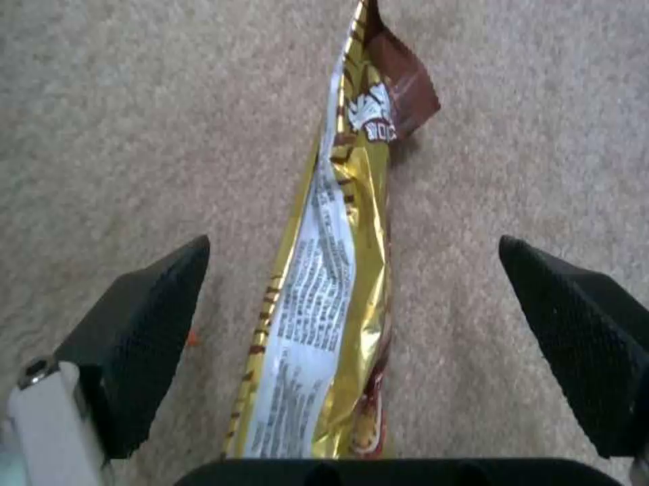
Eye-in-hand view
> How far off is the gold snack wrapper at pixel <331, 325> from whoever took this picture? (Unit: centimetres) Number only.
12.1
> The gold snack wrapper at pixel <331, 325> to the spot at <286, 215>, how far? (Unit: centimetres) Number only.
4.8
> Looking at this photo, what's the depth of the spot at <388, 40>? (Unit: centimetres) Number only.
14.4
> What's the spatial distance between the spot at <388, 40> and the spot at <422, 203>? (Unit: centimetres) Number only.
5.8
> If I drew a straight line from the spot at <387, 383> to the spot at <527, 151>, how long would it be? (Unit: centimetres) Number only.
11.5
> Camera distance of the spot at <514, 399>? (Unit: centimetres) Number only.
14.6
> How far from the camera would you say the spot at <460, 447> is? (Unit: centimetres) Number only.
14.0
